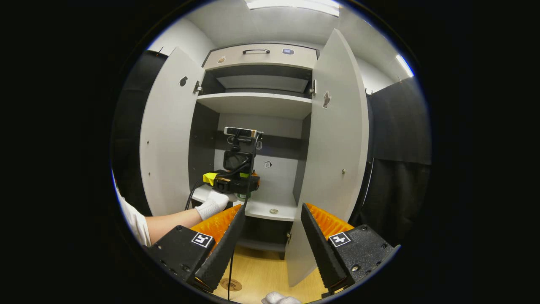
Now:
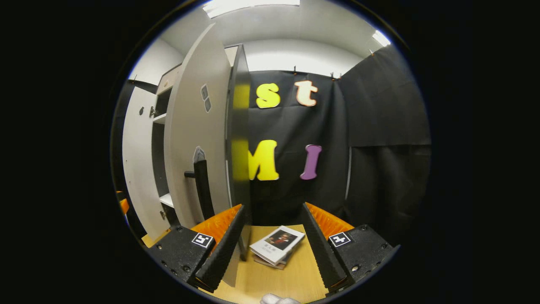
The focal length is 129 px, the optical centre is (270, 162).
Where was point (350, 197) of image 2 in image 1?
[366, 204]
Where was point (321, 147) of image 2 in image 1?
hidden
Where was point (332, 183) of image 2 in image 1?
hidden
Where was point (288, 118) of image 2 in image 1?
hidden
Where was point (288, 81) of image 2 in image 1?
hidden
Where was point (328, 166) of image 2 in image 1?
hidden
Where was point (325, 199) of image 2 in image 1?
hidden
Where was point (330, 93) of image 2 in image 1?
hidden
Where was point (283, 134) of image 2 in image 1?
hidden
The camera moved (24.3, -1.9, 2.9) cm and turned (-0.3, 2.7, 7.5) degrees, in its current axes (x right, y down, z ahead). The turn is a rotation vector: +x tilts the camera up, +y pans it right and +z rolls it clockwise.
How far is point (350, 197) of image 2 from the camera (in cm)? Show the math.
Same point in image 1: (366, 204)
Lens distortion: too large to triangulate
Estimated depth ≈ 88.6 cm
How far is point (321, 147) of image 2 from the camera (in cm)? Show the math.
Same point in image 1: hidden, so can't triangulate
Estimated depth ≈ 91.8 cm
